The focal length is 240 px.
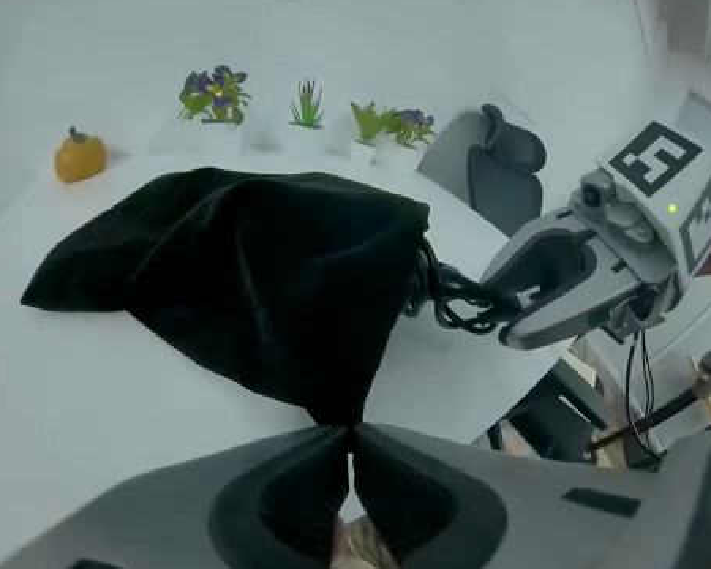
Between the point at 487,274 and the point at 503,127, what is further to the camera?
the point at 503,127

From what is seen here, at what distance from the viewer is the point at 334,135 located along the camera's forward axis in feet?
1.74

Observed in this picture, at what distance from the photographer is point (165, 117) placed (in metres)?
0.34

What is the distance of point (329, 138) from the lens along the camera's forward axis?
53.4cm

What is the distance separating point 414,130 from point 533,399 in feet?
2.23

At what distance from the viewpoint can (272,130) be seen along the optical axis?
463mm

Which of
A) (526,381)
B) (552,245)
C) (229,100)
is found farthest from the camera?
(229,100)

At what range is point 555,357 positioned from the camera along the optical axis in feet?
0.72

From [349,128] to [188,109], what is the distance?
0.36 m

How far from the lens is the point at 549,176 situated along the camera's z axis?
1061 mm

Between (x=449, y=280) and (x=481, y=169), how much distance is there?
1.902ft

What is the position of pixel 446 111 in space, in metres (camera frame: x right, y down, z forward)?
(0.262, -0.507, 0.600)

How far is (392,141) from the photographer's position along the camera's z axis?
19.83 inches

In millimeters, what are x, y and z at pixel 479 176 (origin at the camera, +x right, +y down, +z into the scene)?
(323, -288, 567)

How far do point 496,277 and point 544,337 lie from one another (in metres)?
0.06

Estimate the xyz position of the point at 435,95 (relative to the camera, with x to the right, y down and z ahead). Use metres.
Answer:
(0.217, -0.519, 0.554)

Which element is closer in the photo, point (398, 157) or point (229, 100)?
point (229, 100)

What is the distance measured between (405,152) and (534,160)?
577mm

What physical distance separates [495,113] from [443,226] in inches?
19.64

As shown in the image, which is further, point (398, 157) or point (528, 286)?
point (398, 157)

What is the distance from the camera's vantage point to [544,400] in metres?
0.44

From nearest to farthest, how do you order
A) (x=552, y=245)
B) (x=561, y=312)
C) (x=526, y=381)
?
(x=561, y=312) < (x=552, y=245) < (x=526, y=381)

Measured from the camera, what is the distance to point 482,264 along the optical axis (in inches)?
13.16
